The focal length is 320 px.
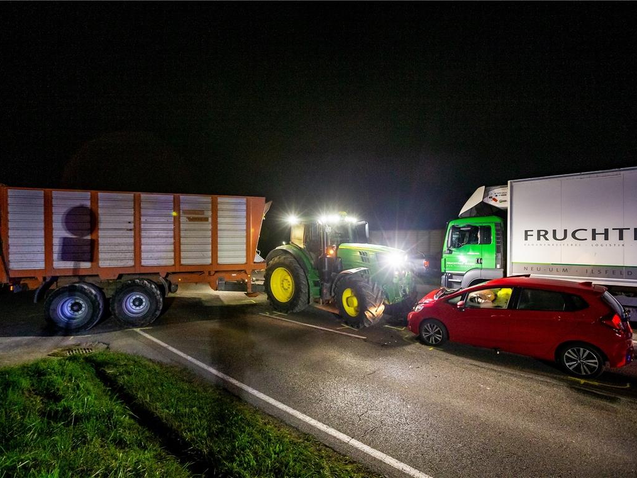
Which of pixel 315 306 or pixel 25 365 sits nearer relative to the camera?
pixel 25 365

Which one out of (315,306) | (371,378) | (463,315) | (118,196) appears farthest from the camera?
(315,306)

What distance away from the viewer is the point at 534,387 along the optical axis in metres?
5.08

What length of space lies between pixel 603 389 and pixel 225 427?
553 cm

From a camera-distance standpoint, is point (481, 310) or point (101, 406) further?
point (481, 310)

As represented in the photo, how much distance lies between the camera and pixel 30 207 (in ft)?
23.4

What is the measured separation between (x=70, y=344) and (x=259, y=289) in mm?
4696

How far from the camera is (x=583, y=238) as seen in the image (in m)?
8.10

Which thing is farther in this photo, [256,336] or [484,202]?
[484,202]

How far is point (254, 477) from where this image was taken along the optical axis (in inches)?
115

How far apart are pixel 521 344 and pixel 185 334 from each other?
689cm

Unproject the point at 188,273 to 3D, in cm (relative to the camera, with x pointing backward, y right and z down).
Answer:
(-881, -360, 95)

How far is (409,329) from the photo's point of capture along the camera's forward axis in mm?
7769

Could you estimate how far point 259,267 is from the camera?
31.8ft

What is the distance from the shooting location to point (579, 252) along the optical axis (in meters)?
8.12

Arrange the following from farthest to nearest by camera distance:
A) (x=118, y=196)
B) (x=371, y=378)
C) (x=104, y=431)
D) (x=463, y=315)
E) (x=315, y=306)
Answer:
(x=315, y=306) → (x=118, y=196) → (x=463, y=315) → (x=371, y=378) → (x=104, y=431)

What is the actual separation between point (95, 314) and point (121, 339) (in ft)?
4.39

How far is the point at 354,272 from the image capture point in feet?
27.0

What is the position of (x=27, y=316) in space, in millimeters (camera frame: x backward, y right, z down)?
(-9149, -8540, 2265)

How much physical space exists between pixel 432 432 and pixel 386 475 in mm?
1012

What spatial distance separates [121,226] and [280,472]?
715 cm

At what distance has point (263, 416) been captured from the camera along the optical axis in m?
4.09

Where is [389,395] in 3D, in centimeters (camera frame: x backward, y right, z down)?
(-477, 103, 228)
